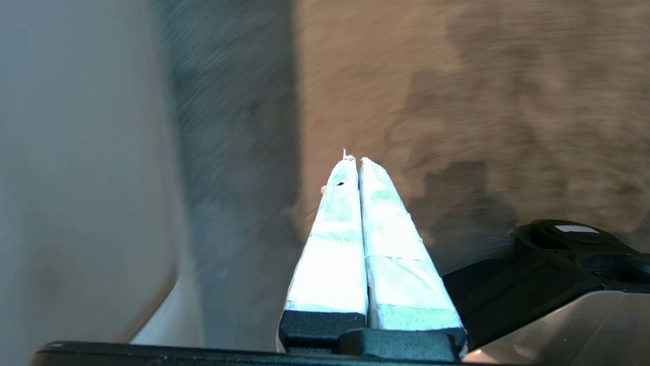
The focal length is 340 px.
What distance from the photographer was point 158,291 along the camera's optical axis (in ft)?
1.10

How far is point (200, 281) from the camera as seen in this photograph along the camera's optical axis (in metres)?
0.59

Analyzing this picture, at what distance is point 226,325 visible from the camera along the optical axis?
609 millimetres

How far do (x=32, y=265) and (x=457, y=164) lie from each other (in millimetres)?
496

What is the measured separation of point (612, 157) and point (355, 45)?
419 millimetres

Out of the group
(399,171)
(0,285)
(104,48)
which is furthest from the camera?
(399,171)

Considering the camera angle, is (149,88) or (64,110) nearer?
(64,110)

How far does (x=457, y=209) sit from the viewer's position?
53.3 cm

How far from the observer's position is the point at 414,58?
47.4 centimetres

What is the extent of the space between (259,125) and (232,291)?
0.30m

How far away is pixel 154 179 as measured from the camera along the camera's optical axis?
0.32 metres

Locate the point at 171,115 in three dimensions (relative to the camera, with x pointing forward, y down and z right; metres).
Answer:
(0.516, -0.103, -0.236)

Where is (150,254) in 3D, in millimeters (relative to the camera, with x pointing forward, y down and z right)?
(310, 67, -161)

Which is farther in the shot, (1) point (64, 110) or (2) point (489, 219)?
(2) point (489, 219)

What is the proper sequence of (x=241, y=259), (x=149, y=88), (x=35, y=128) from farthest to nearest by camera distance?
(x=241, y=259) > (x=149, y=88) > (x=35, y=128)

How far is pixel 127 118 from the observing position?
0.889ft

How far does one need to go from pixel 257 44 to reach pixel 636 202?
62.4 cm

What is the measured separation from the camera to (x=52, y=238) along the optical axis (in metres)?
0.19

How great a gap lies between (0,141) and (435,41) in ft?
1.54

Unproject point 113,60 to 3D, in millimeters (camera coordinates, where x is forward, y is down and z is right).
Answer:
(255, -93, -161)

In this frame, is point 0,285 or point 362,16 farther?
point 362,16

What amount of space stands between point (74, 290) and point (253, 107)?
0.35 metres

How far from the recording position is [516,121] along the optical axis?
49.1cm
